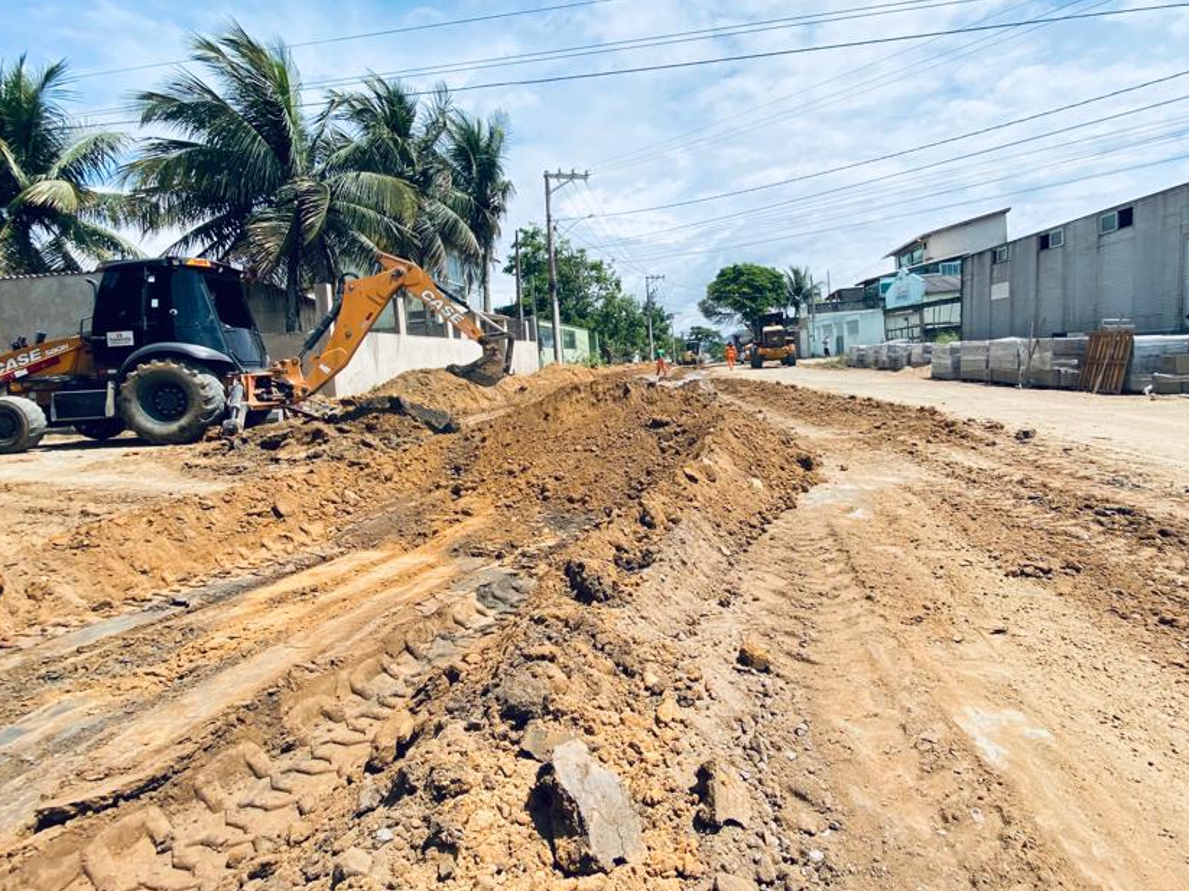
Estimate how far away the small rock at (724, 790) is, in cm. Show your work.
Edge pixels: (716, 761), (716, 829)
Physical size ≈ 25.1 cm
Apparent size = 829 − 761 = 68 px
Focal length ≈ 700 px
Distance from the camera = focal length × physical size / apparent size = 700 × 25.1 / 68 = 258.4 cm
